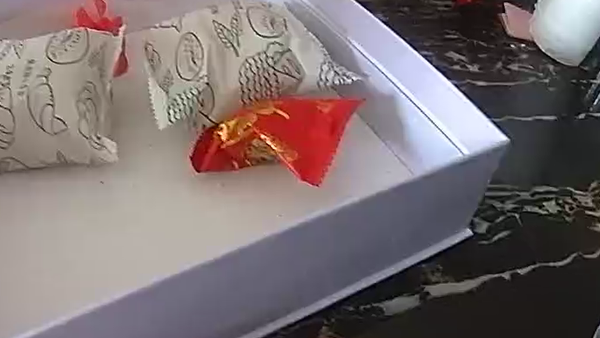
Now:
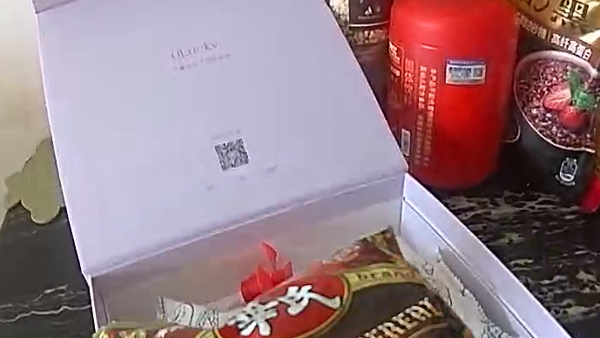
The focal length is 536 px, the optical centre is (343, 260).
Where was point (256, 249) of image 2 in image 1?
[84, 0]
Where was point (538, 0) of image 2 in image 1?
out of view
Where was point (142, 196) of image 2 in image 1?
out of view
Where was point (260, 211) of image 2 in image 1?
out of view
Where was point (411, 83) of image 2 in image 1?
out of view
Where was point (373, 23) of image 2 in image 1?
out of view
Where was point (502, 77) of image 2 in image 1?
out of view
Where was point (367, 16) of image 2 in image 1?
out of view
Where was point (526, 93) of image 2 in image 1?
out of view
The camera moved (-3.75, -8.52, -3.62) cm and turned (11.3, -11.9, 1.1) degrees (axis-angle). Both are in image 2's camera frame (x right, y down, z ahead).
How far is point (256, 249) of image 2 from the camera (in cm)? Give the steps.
Match in image 1: (84, 0)
Lens distortion: too large to triangulate
Estimated depth ≈ 34.7 cm
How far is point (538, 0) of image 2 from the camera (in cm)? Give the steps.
Match in image 1: out of view, so can't triangulate
Estimated depth ≈ 39.0 cm
